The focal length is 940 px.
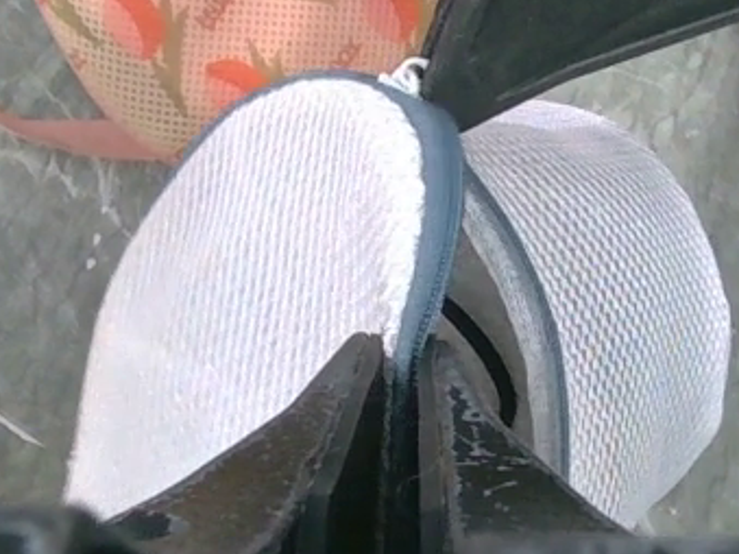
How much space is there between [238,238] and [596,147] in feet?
0.345

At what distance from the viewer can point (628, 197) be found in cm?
24.1

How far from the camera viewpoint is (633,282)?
9.04 inches

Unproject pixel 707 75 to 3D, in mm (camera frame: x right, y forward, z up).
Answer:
(156, 418, 93)

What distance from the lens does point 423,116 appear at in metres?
0.176

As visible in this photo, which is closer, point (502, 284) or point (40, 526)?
point (40, 526)

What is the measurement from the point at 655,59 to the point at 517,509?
37.9 cm

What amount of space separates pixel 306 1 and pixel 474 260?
205mm

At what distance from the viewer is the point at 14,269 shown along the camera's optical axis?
1.310 ft

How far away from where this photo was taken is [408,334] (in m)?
0.145

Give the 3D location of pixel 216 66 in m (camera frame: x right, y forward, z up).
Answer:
(-0.059, 0.375, 0.083)

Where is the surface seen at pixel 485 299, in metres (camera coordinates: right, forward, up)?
(0.026, 0.207, -0.005)

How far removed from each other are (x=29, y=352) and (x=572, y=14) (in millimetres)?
283

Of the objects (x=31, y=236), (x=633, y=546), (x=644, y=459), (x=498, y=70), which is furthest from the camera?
(x=31, y=236)

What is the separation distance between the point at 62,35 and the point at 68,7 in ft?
0.042

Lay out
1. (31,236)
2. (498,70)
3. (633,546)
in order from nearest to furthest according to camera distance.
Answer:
(633,546)
(498,70)
(31,236)

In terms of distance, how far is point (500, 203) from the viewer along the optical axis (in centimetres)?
21.4

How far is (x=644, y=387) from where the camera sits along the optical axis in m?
0.226

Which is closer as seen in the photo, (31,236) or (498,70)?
(498,70)

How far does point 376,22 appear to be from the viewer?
378 millimetres

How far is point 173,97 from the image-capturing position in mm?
376

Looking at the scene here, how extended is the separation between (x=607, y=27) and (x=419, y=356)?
9.3cm
